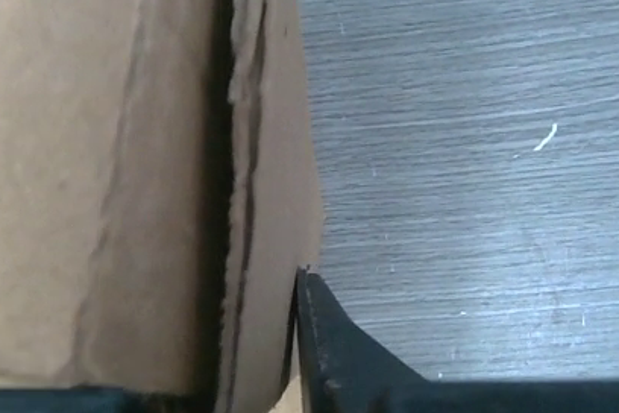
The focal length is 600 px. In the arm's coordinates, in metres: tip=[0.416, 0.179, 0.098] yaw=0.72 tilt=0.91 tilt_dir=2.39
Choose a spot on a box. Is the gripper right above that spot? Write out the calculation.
Box: at (65, 192)
Spot straight below the gripper: (306, 264)
Offset right in the picture ≈ -0.006 m
Offset up in the picture ≈ 0.016 m
Picture right, in the arm's axes = (cos(yaw), sin(yaw)) = (cos(0.72), sin(0.72)) = (0.752, 0.659)
Picture up, in the arm's axes = (-sin(yaw), cos(yaw)) = (-0.659, 0.752)
Move = offset right * picture right + offset up * picture up = -0.006 * (0.752, 0.659) + 0.016 * (-0.659, 0.752) = (-0.015, 0.008) m
Target = tip + move = (0.416, 0.179) + (-0.015, 0.008) = (0.401, 0.187) m
Distance to move = sqrt((-0.015)^2 + 0.008^2) = 0.017 m
Lined up (within 0.02 m)? 0.017 < 0.02, so yes
